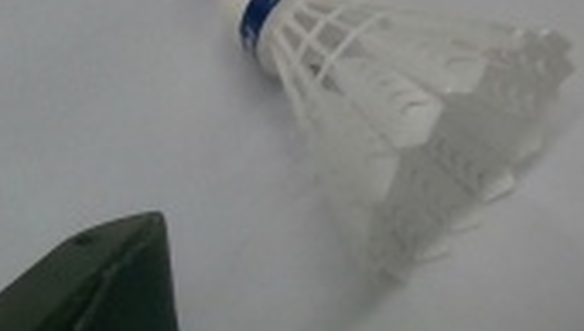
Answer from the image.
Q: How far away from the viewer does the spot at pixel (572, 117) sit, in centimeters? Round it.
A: The depth is 19 cm.
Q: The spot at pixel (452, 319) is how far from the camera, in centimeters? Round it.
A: I'd estimate 17 cm.
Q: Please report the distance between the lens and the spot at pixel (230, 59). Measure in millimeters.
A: It's roughly 191 mm from the lens.
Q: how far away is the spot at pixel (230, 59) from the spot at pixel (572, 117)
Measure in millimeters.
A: About 91 mm apart.
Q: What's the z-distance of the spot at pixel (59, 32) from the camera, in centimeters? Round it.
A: The depth is 19 cm.
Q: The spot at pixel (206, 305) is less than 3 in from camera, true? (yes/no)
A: no
